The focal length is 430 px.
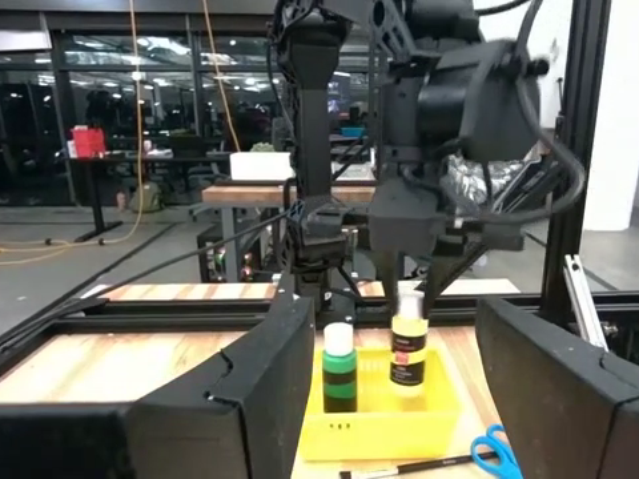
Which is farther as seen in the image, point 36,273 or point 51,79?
point 51,79

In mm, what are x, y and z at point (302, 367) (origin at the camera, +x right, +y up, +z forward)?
(-3, -26, 89)

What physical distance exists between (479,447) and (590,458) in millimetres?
377

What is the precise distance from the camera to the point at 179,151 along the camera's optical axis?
425.4 centimetres

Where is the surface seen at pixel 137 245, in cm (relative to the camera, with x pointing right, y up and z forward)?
(-153.6, -5.1, 384.6)

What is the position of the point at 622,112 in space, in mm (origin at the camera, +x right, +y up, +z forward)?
(2668, 1126, 3526)

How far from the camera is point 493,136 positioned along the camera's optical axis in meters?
0.265

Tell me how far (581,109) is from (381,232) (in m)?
0.405

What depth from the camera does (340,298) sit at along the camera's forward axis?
635mm

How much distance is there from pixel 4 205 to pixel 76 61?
1.694m

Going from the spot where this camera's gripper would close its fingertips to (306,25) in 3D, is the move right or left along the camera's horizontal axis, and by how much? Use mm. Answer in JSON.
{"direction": "left", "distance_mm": 35}

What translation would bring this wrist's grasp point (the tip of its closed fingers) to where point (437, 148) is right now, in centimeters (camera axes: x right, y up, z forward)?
(6.9, 9.0, 21.5)

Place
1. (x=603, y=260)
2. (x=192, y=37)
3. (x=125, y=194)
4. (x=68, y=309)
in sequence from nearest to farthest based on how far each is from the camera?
(x=68, y=309) < (x=603, y=260) < (x=192, y=37) < (x=125, y=194)

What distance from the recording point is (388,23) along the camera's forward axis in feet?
1.041

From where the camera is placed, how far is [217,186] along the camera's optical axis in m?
2.066

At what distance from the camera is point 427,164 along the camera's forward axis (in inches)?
12.98

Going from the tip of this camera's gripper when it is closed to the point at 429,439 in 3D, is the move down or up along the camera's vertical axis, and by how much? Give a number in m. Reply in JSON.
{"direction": "down", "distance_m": 0.153}

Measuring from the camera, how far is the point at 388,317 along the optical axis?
62.2cm

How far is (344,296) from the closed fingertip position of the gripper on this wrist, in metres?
0.531

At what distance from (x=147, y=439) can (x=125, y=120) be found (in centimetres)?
502.8

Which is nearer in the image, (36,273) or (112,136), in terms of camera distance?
(36,273)

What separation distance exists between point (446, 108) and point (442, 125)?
0.013m

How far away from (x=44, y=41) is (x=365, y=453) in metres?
5.410

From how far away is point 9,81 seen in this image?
4.526m

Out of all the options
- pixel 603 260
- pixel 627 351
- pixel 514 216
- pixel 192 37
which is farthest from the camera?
pixel 192 37

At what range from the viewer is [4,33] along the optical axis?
4535 millimetres
